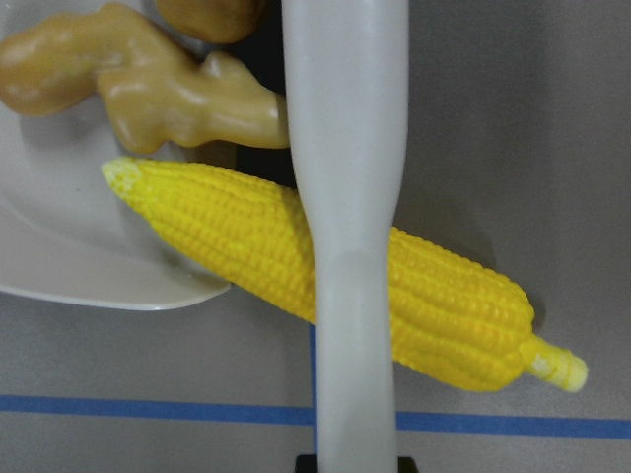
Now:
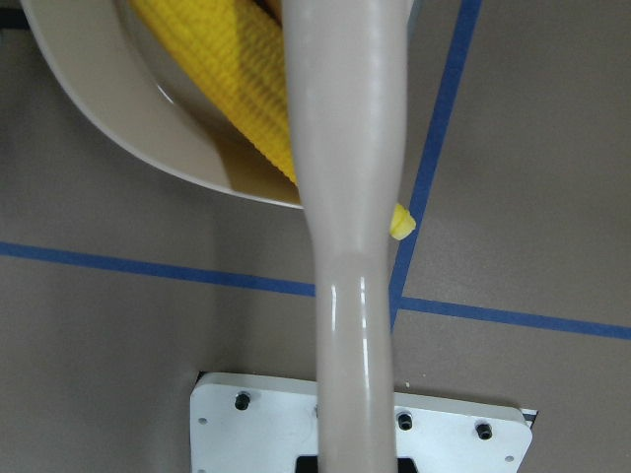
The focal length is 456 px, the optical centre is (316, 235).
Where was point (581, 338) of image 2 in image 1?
[603, 446]
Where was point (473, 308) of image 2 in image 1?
[431, 416]
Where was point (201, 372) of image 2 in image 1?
out of view
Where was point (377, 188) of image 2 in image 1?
moved
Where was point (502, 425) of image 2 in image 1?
out of view
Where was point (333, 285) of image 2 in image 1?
moved
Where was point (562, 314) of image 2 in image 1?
[562, 412]
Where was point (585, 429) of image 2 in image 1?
out of view
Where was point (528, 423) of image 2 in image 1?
out of view
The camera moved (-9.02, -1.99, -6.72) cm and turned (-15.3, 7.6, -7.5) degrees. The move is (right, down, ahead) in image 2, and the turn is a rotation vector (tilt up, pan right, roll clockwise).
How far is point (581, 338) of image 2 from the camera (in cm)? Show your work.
Match in image 1: (603, 446)
Lens distortion: small
With the camera's turn undone = (603, 446) rotated by (15.3, -7.6, 7.5) degrees = (487, 329)
Disparity in x = 487 − 581 = -94 px
Pixels from centre = 487 − 316 = 171 px
Depth = (focal length × move right − pixels from centre × move ahead) / disparity = (456 × (-9.02) − 171 × (-6.72)) / (-94) = (-4113.12 − (-1149.12)) / (-94) = -2964 / (-94) = 31.5 cm
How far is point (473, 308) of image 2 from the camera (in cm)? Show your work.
Match in image 1: (431, 416)
Lens distortion: small
With the camera's turn undone = (431, 416) rotated by (15.3, -7.6, 7.5) degrees = (348, 292)
Disparity in x = 348 − 473 = -125 px
Pixels from centre = 348 − 316 = 32 px
Depth = (focal length × move right − pixels from centre × move ahead) / disparity = (456 × (-9.02) − 32 × (-6.72)) / (-125) = (-4113.12 − (-215.04)) / (-125) = -3898.08 / (-125) = 31.2 cm
